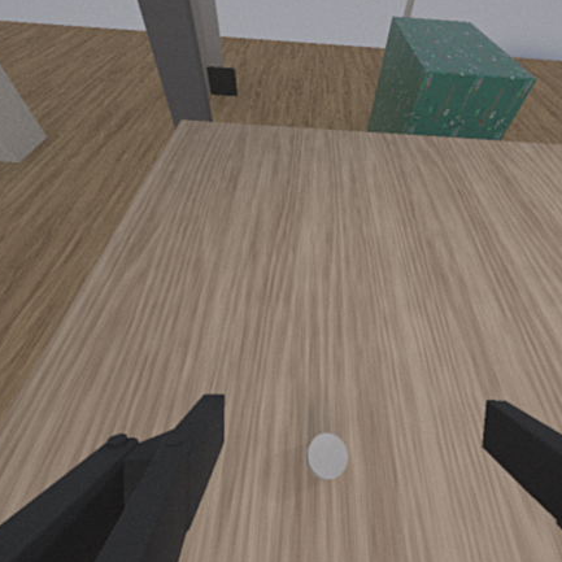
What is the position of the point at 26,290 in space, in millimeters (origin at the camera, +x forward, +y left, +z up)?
(1380, 1114, -42)

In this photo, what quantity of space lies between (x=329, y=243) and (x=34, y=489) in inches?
17.78

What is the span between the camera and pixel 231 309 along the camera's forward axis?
410 millimetres

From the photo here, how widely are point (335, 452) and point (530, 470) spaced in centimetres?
22.0

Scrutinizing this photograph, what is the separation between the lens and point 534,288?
16.69 inches

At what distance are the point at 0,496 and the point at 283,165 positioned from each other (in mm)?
619

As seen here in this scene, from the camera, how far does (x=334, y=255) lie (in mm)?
470

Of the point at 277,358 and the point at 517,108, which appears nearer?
the point at 277,358

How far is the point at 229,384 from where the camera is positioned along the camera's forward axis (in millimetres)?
347

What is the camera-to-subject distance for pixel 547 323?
38.7 cm

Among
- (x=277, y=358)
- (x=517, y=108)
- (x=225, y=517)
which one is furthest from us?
(x=517, y=108)

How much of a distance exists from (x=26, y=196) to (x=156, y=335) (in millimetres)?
1964

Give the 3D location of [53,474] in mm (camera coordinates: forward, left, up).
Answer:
(299, 219, -188)

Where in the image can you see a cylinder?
(326, 457)

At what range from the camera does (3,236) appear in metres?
1.584

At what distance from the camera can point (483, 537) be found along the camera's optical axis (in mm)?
254

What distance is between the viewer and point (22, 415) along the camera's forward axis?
13.11 inches
